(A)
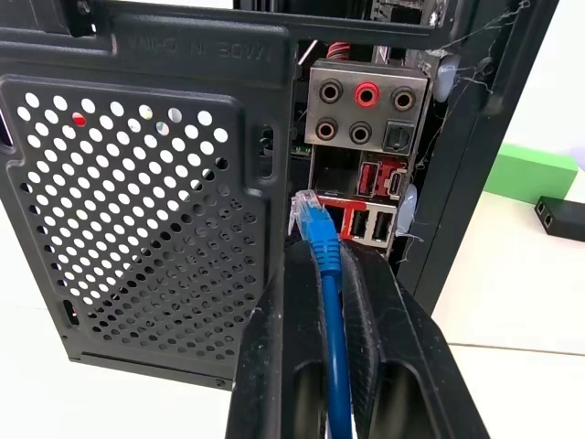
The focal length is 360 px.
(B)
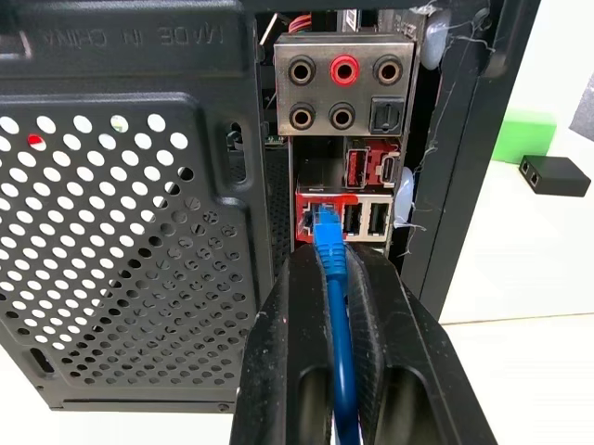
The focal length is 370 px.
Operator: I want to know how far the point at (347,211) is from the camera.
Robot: Approximately 4.9in
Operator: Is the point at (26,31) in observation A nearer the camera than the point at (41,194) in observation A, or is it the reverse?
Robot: The point at (26,31) in observation A
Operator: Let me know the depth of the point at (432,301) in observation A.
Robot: Approximately 5.9in
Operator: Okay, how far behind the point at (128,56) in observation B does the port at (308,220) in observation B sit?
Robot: Approximately 1.3in
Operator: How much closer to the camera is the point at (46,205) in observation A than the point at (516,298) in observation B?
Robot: 3.9in
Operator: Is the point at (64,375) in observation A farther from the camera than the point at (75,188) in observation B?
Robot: Yes
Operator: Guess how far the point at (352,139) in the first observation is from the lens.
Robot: Approximately 4.8in
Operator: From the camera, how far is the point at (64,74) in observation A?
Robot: Approximately 4.8in
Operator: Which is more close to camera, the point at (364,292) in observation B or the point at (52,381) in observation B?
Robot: The point at (364,292) in observation B
